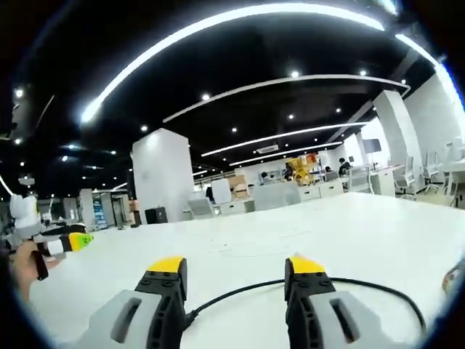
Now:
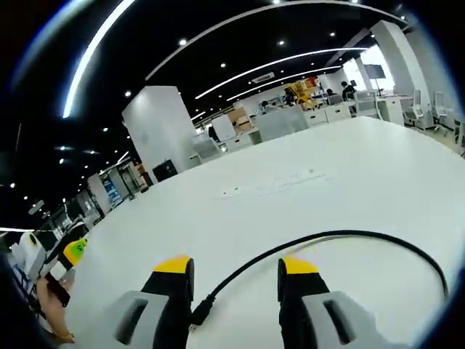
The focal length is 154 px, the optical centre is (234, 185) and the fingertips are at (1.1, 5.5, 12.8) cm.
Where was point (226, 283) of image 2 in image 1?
[209, 305]
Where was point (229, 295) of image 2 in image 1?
[205, 318]
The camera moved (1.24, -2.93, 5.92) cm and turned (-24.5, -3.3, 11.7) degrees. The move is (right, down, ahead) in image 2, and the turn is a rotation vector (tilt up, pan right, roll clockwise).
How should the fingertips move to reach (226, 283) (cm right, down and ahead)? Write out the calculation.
In image 1: (209, 305)
Lens distortion: too large to triangulate
Estimated depth ≈ 14.0 cm
Right of the camera ≈ -0.9 cm
Down from the camera ≈ 10.6 cm
Offset = (right, down, depth) - fingertips = (-0.9, 10.6, 14.0) - (1.1, 5.5, 12.8) = (-2.0, 5.1, 1.2) cm
Is that point where the fingertips would close? no
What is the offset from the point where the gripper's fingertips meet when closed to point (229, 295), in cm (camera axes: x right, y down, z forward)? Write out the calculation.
In image 1: (205, 318)
Lens distortion: too large to triangulate
Estimated depth ≈ 14.0 cm
Right of the camera ≈ -0.6 cm
Down from the camera ≈ 12.4 cm
Offset = (right, down, depth) - fingertips = (-0.6, 12.4, 14.0) - (1.1, 5.5, 12.8) = (-1.7, 6.9, 1.2) cm
Is that point where the fingertips would close? no
